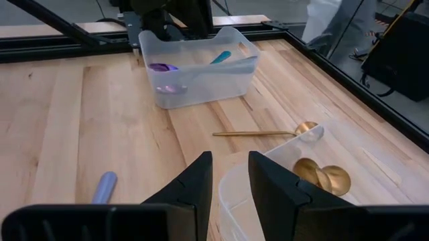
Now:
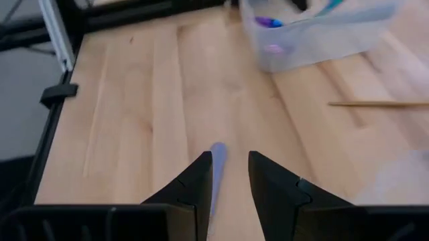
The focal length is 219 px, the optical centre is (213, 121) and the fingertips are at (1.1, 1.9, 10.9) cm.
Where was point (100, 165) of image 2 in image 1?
out of view
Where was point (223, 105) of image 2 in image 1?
[119, 137]
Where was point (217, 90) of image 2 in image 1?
[116, 124]
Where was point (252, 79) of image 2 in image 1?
[150, 115]
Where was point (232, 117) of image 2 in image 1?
[127, 148]
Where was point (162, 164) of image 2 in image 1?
[43, 198]
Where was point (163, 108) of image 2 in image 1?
[55, 141]
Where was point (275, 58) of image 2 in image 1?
[170, 97]
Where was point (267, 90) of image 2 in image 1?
[161, 124]
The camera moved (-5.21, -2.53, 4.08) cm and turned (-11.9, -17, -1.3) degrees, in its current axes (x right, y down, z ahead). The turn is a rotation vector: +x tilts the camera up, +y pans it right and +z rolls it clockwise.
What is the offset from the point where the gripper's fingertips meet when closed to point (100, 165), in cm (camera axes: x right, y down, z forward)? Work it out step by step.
In image 1: out of view, so can't triangulate
Estimated depth: about 27.8 cm
Right of the camera = (x - centre x) * depth / focal length = (100 - 213) * 27.8 / 219 = -14.3 cm
Down from the camera = (y - centre y) * depth / focal length = (165 - 121) * 27.8 / 219 = 5.6 cm
From the fingertips = (right, down, depth) - fingertips = (-14.3, 5.6, 27.8) - (1.1, 1.9, 10.9) = (-15.4, 3.7, 16.9) cm
Between the fingers? no
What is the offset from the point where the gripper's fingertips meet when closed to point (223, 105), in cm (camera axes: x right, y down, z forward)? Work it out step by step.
In image 1: (119, 137)
Lens distortion: small
Without the rotation = (119, 137) rotated by (11.9, 17, 1.3) degrees = (189, 90)
Disparity in x = 189 - 223 = -34 px
Pixels from centre = 189 - 213 = -24 px
Depth = (focal length * move right - pixels from centre * move ahead) / disparity = (219 * (-5.21) - (-24) * 4.08) / (-34) = (-1140.99 - (-97.92)) / (-34) = -1043.07 / (-34) = 30.7 cm
Right of the camera = (x - centre x) * depth / focal length = (223 - 213) * 30.7 / 219 = 1.4 cm
Down from the camera = (y - centre y) * depth / focal length = (105 - 121) * 30.7 / 219 = -2.2 cm
From the fingertips = (right, down, depth) - fingertips = (1.4, -2.2, 30.7) - (1.1, 1.9, 10.9) = (0.3, -4.1, 19.8) cm
Between the fingers? no
